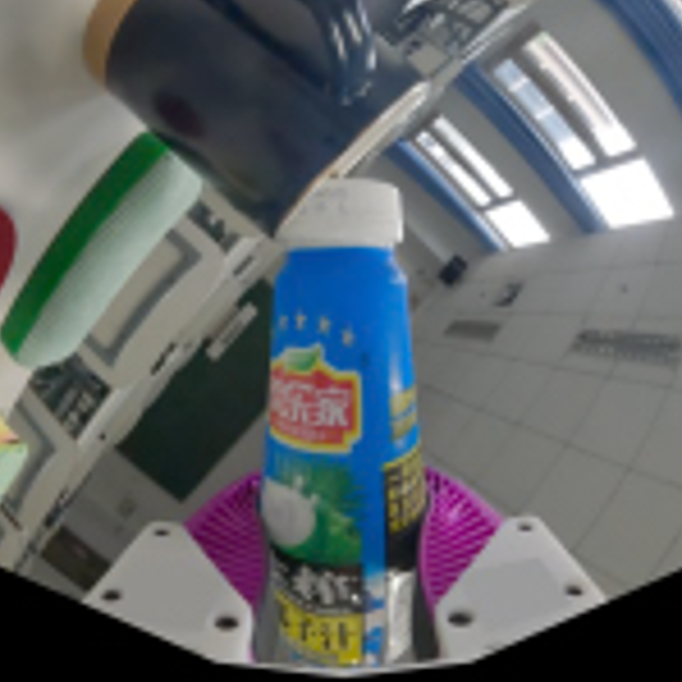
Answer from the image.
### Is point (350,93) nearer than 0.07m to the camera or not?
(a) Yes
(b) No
b

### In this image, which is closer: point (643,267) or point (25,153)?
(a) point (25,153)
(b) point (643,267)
a

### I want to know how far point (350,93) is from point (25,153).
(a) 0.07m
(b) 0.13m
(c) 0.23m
b

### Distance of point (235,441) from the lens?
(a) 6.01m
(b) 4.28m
a

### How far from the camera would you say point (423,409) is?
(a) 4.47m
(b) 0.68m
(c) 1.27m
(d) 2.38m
a

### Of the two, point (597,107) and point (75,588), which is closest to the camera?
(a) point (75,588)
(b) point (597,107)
b

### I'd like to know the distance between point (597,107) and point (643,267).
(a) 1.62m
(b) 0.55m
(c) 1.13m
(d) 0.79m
a

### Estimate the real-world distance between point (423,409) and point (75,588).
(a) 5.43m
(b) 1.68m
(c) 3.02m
a

